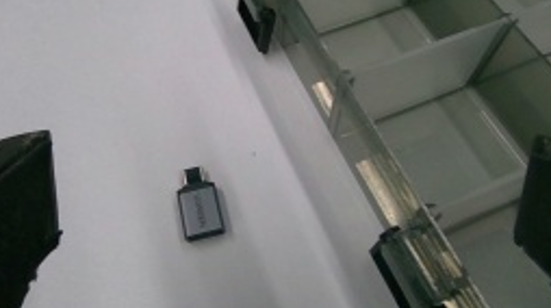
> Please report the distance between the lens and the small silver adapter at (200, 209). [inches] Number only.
6.6
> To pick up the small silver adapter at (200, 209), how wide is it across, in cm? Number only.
1.5
